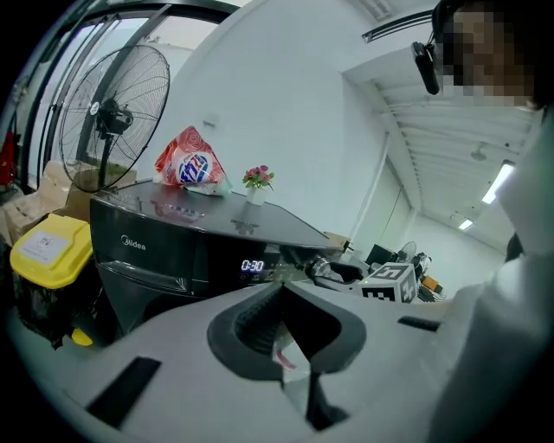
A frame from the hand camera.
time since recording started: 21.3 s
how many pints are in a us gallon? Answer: 8 pints
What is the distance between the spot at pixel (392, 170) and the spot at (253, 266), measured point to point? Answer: 3234 mm
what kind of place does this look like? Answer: it looks like a bright indoor room with white walls, a high ceiling and big windows.
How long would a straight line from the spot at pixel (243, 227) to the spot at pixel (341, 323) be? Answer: The distance is about 218 mm.
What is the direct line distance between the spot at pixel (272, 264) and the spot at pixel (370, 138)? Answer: I'd say 1973 mm.
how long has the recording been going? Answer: it's been going for 21.3 seconds.
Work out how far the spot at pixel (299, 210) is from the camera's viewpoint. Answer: 1213 mm.
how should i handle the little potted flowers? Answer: grip the pot gently and keep it upright
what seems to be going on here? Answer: someone seems to be holding a gripper up to the front of a black midea appliance, maybe to operate it.
